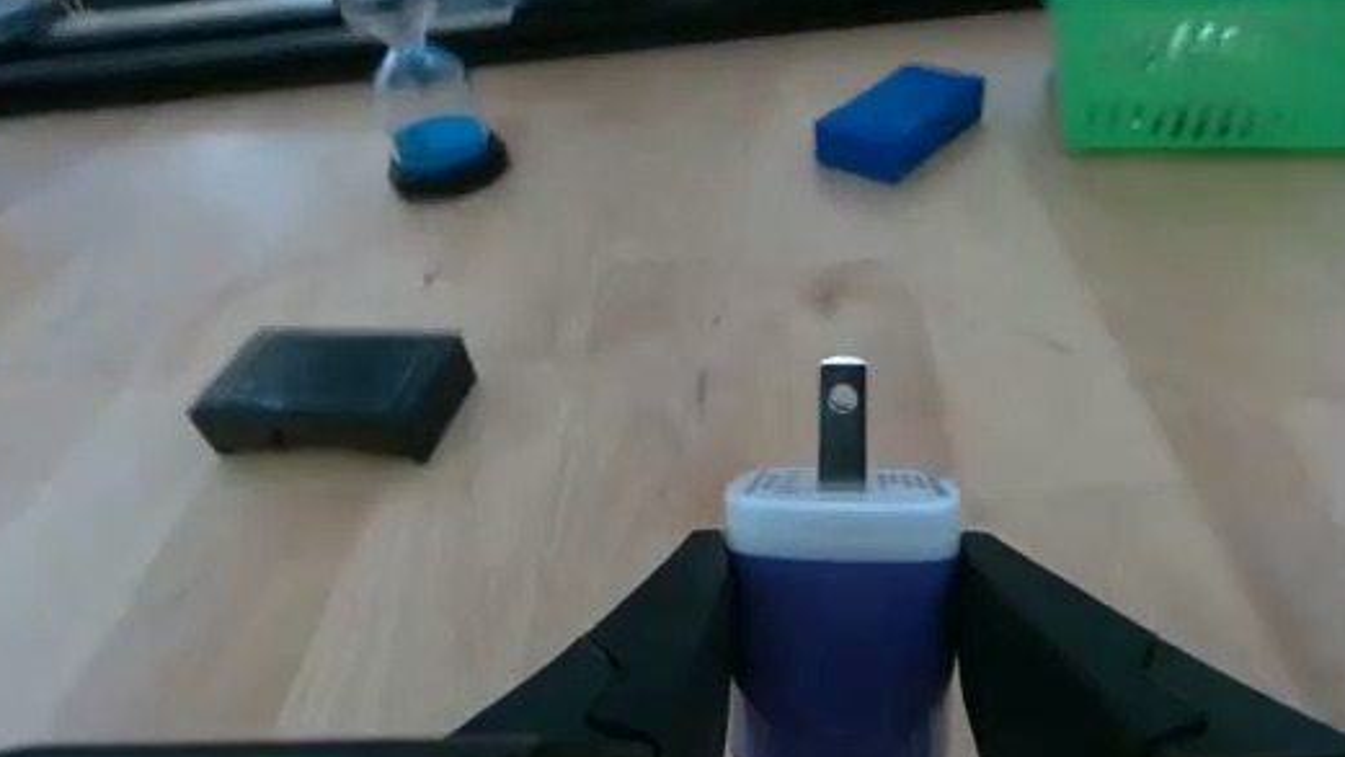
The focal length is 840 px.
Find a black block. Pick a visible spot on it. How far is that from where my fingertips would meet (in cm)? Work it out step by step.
Where the fingertips would meet: at (838, 563), depth ≈ 11.0 cm
Black block: at (331, 388), depth ≈ 21.3 cm
Ahead = object depth - fingertip depth = 21.3 - 11.0 = 10.3 cm
Right of the fingertips ≈ -12.0 cm
Down from the fingertips ≈ -2.6 cm
Distance = sqrt(ahead^2 + right^2 + down^2) = sqrt(10.3^2 + (-12.0)^2 + (-2.6)^2) = 16.0 cm
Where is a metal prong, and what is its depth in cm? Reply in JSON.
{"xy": [842, 430], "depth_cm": 10.4}
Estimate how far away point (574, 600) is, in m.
0.175
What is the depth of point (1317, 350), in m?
0.206
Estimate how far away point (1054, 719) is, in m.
0.075
